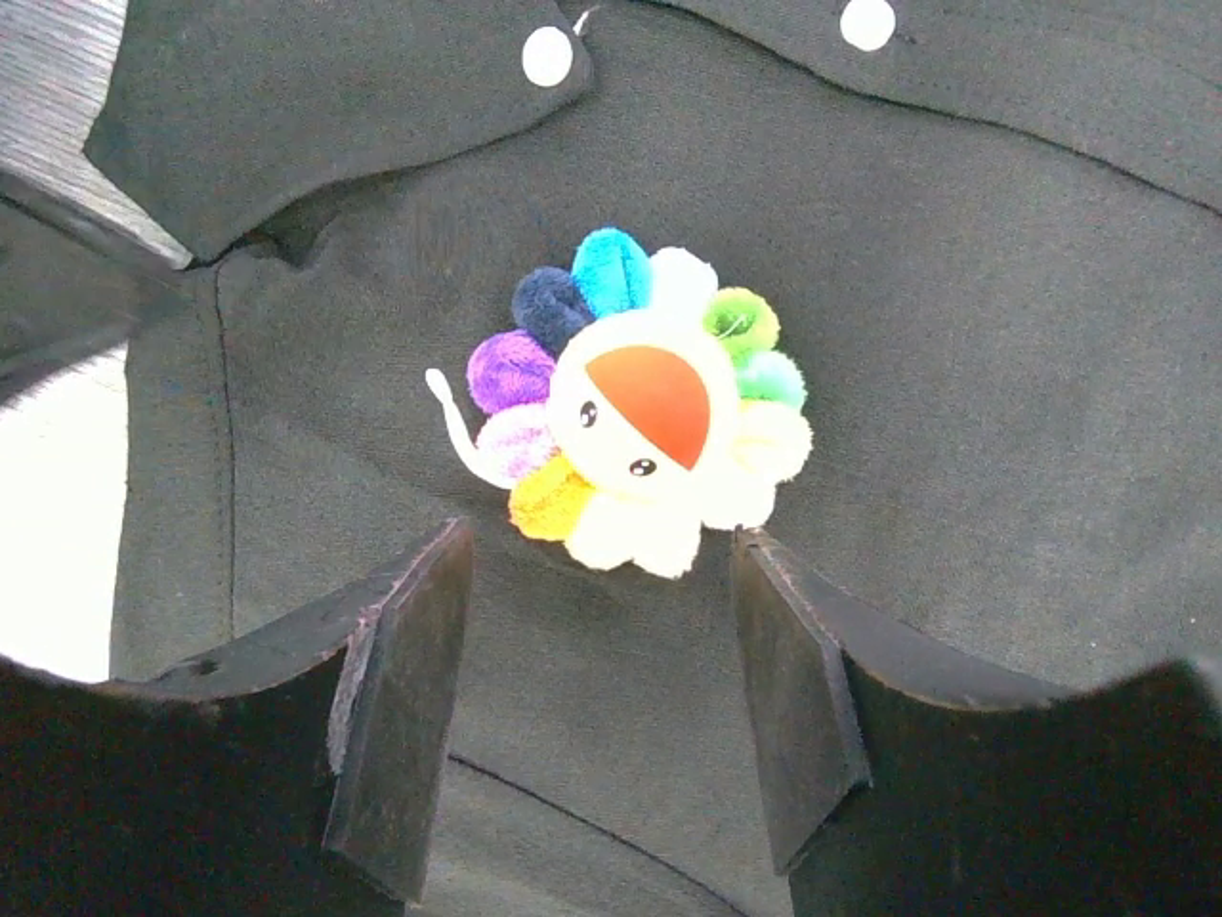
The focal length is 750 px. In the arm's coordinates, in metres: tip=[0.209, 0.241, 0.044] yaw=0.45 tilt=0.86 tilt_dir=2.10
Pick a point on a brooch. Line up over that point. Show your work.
Brooch: at (650, 409)
Where the gripper would land: (603, 543)
Gap right in the image ~ 0.010 m
Gap up in the image ~ 0.027 m
Image right, in the arm's axes = (cos(yaw), sin(yaw)) = (cos(0.45), sin(0.45)) = (0.900, 0.435)
Image up, in the arm's axes = (-sin(yaw), cos(yaw)) = (-0.435, 0.900)
Move = gap right * image right + gap up * image up = 0.010 * (0.900, 0.435) + 0.027 * (-0.435, 0.900) = (-0.003, 0.029) m
Target = tip + move = (0.209, 0.241) + (-0.003, 0.029) = (0.206, 0.270) m
Length of the move = sqrt((-0.003)**2 + 0.029**2) = 0.029 m
Already lined up (within 0.02 m)? 0.029 >= 0.02, so no
